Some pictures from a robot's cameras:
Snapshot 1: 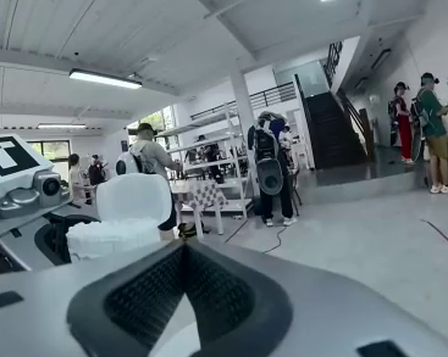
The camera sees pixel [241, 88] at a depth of 3.12 metres.
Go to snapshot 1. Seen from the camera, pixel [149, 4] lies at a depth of 1.30 metres.
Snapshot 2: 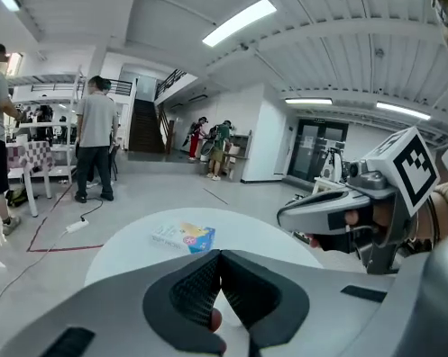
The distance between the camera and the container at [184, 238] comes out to 0.26 metres.
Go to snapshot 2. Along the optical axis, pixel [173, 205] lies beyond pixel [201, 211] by 1.28 metres.
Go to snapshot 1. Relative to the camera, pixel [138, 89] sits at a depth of 3.24 metres.
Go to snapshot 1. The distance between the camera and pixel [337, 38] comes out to 2.26 metres.
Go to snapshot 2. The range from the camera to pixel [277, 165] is 4.53 metres.
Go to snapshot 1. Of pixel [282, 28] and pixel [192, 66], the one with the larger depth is pixel [192, 66].
